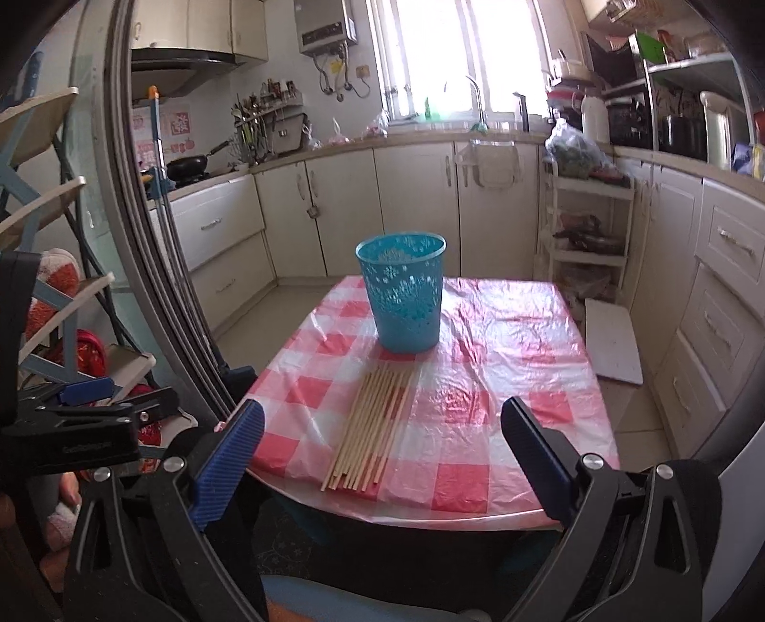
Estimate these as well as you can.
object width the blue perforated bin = 0.105 m
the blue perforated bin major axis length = 0.193 m
